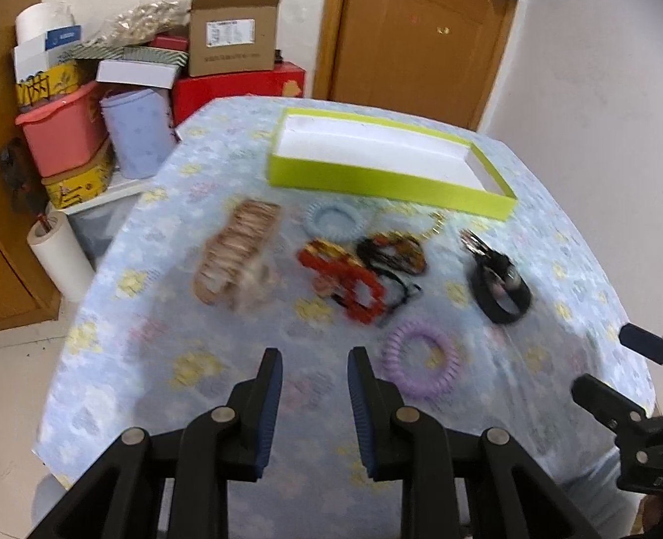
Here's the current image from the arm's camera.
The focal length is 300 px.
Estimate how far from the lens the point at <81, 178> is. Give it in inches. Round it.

Around 22 inches.

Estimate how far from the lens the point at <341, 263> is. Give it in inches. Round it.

Around 8 inches.

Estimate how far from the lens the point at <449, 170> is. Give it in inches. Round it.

Around 15 inches.

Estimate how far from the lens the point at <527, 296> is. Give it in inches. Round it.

Around 9 inches.

